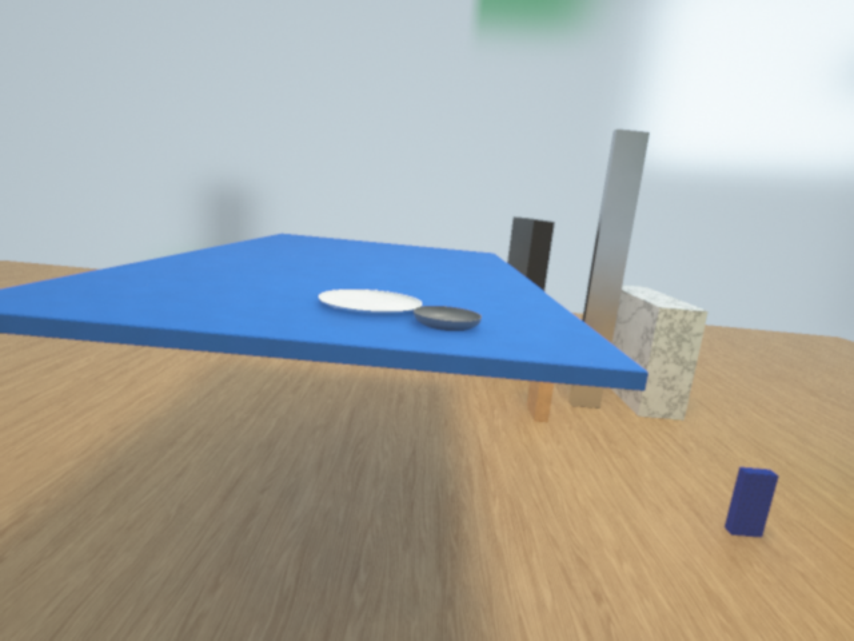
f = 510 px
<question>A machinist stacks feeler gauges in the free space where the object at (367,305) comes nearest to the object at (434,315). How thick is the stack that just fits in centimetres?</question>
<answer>1.8 cm</answer>
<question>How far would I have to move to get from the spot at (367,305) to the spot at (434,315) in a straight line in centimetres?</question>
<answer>13.8 cm</answer>
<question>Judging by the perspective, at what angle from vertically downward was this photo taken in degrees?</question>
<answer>77 degrees</answer>
